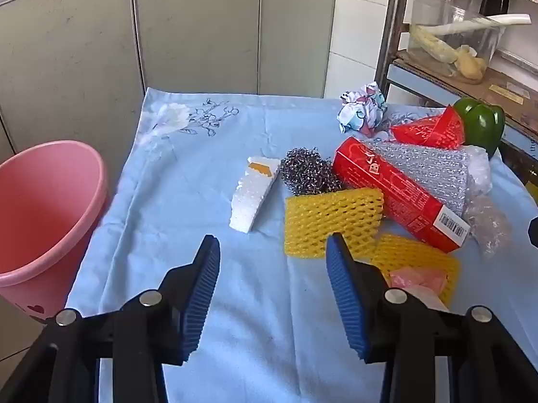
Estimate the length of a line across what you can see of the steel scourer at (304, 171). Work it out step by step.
Physical span ≈ 4.6 cm
Edges: (281, 174), (332, 168)
Apparent span = √((332 - 281)² + (174 - 168)²) = 51 px
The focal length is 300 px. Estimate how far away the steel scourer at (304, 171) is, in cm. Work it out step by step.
Depth = focal length · physical span / apparent span = 300 · 4.6 / 51 = 27.1 cm
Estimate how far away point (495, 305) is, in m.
0.186
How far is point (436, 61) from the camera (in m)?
0.543
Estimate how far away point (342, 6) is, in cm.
100.6
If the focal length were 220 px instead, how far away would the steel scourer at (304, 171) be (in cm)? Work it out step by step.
Depth = focal length · physical span / apparent span = 220 · 4.6 / 51 = 19.8 cm
